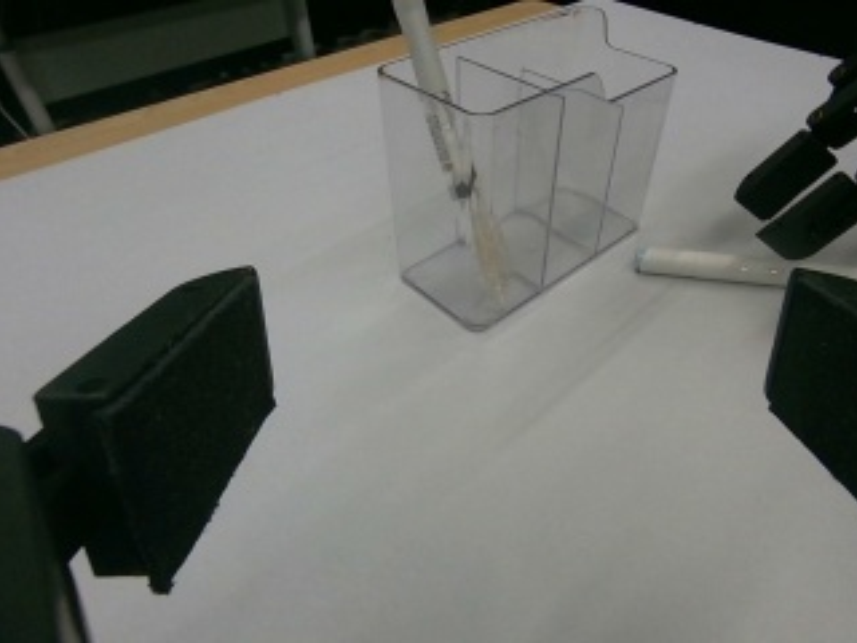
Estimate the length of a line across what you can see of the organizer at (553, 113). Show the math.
True size: about 13.3 cm
Opposite edges: (394, 208), (663, 125)
Apparent size = sqrt((663 - 394)^2 + (208 - 125)^2) = 282 px
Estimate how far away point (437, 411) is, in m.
0.231
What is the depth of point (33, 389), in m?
0.238
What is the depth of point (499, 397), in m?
0.236
